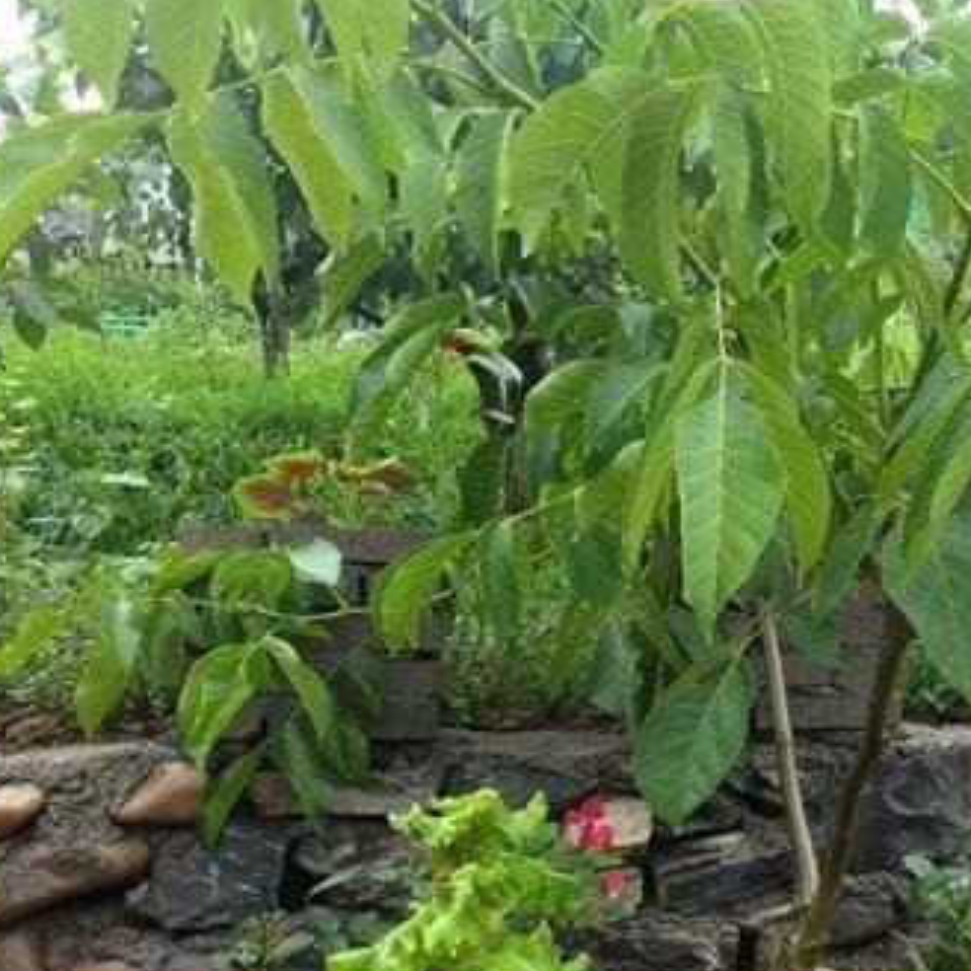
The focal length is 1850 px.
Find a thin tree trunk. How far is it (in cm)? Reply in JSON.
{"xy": [833, 862], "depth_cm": 193.2}
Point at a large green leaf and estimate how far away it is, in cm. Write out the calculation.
Location: (723, 498)
Opposite edges: (709, 626), (726, 377)
Apparent span = √((726 - 709)² + (626 - 377)²) = 250 px
Actual span ≈ 17.5 cm
Depth = focal length · actual span / apparent span = 1850 · 17.5 / 250 = 129.5 cm
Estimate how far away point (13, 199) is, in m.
1.273
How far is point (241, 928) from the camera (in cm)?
202.4
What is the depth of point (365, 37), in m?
1.186
